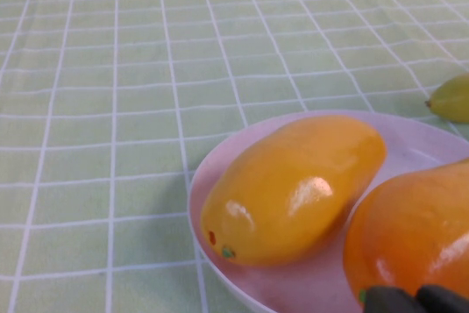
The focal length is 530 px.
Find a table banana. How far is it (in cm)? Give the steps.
Position in the image: (462, 96)
Opposite edges: (456, 76), (456, 123)
Span in the image = 123 - 76 = 47 px
True span ≈ 3.2 cm
Depth = focal length × true span / span in the image = 530 × 3.2 / 47 = 36.1 cm
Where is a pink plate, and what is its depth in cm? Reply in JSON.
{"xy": [276, 298], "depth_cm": 26.5}
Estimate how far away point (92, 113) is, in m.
0.403
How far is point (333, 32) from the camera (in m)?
0.495
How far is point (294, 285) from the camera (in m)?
0.271
